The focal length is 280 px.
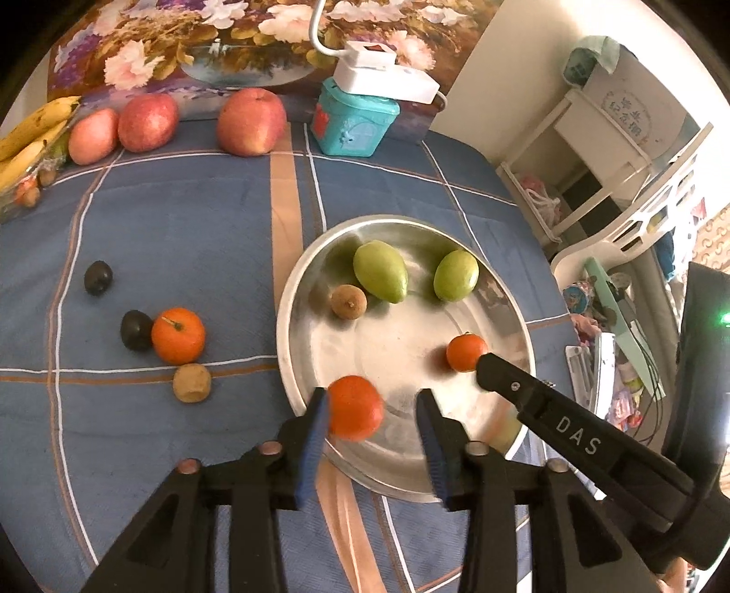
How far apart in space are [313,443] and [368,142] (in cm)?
31.4

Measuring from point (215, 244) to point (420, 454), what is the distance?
220mm

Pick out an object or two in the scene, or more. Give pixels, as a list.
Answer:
- blurred orange [355,407]

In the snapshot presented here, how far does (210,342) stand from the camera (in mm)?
163

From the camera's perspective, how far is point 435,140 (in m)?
0.404

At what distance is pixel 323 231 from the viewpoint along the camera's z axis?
0.727 feet

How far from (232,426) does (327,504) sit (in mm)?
78

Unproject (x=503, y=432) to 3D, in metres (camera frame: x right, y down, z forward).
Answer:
(0.114, 0.095, 0.205)

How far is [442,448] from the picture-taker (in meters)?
0.077

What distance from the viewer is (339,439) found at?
15.9 cm

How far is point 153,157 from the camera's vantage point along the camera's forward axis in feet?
0.613

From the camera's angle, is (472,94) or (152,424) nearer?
(152,424)

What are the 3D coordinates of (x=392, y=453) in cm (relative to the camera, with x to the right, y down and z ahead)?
(1.6, 9.3, 18.1)

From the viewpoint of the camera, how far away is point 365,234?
216 millimetres

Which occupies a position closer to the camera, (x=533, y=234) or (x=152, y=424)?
(x=152, y=424)

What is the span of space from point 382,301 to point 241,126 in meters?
0.212

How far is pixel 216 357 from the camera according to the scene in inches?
6.33

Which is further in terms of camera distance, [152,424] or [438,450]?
[152,424]
